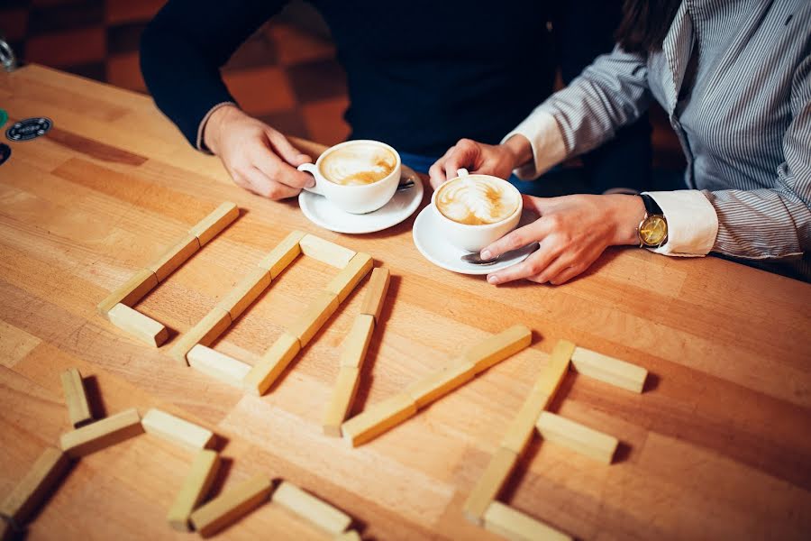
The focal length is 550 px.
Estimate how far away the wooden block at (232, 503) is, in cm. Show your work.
Opposite edges: (194, 529), (272, 478)
Real size: about 11.7 cm
Size in pixels = sqrt((272 - 194)^2 + (529 - 478)^2) = 93 px
Depth = focal length * real size / size in pixels = 550 * 11.7 / 93 = 69.2 cm
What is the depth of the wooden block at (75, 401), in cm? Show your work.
Opposite edges: (69, 368), (82, 424)
Real size: about 8.4 cm
Size in pixels = sqrt((82 - 69)^2 + (424 - 368)^2) = 57 px
Depth = focal length * real size / size in pixels = 550 * 8.4 / 57 = 81.1 cm
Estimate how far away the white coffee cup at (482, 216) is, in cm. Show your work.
Opposite edges: (444, 236), (517, 189)
Real size: about 14.9 cm
Size in pixels = sqrt((517 - 444)^2 + (236 - 189)^2) = 87 px
Depth = focal length * real size / size in pixels = 550 * 14.9 / 87 = 94.2 cm
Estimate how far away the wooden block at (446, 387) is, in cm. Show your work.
Opposite edges: (412, 401), (473, 366)
Real size: about 10.4 cm
Size in pixels = sqrt((473 - 412)^2 + (401 - 366)^2) = 70 px
Depth = focal length * real size / size in pixels = 550 * 10.4 / 70 = 81.7 cm
